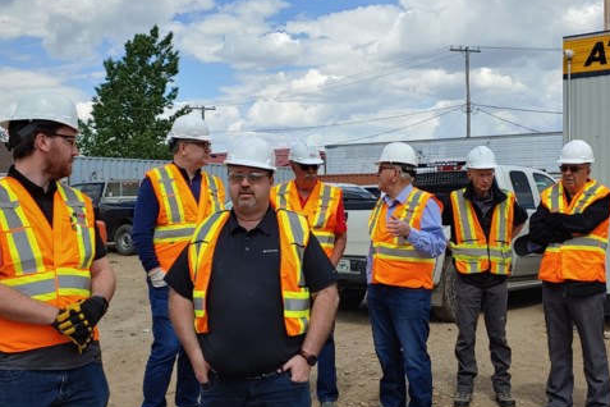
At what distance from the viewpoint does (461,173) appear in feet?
30.9

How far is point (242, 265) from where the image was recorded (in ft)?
10.7

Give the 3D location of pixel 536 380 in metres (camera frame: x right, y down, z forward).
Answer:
(2.06, 1.58, 6.68)

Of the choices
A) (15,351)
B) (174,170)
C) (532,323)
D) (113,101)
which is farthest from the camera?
(113,101)

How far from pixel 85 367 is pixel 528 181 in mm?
8224

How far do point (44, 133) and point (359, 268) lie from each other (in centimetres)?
597

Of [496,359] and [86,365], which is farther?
[496,359]

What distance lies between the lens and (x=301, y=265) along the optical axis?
10.7ft

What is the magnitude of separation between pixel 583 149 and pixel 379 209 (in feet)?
5.06

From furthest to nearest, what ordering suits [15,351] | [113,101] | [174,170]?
[113,101]
[174,170]
[15,351]

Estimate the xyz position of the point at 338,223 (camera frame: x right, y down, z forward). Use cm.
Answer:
(25, 15, 569)

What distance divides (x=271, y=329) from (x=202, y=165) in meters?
2.22

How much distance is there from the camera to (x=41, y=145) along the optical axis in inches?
122

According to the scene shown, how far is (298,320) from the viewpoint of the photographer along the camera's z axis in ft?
10.6

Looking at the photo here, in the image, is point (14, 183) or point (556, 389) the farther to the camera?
point (556, 389)

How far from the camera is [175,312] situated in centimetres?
334

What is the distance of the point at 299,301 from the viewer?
3.23m

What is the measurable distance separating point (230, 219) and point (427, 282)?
86.8 inches

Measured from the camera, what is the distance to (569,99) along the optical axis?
9.16 metres

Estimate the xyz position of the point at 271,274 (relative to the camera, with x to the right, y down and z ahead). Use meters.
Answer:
(-0.14, 0.30, 3.23)

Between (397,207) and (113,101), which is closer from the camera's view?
(397,207)

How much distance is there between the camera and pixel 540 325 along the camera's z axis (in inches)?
364

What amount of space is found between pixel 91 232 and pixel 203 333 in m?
0.64
